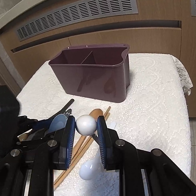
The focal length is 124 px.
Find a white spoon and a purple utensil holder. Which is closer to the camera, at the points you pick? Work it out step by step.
White spoon: at (89, 170), depth: about 18.3 cm
Purple utensil holder: at (92, 77), depth: about 25.4 cm
Depths: 18.3 < 25.4
Closer to the camera: white spoon
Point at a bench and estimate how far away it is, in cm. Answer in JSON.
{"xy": [157, 91], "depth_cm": 26.3}
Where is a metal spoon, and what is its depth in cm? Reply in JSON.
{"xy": [86, 125], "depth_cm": 11.1}
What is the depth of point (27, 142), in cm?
16.3
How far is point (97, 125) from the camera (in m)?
0.116
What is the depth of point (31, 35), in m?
0.528
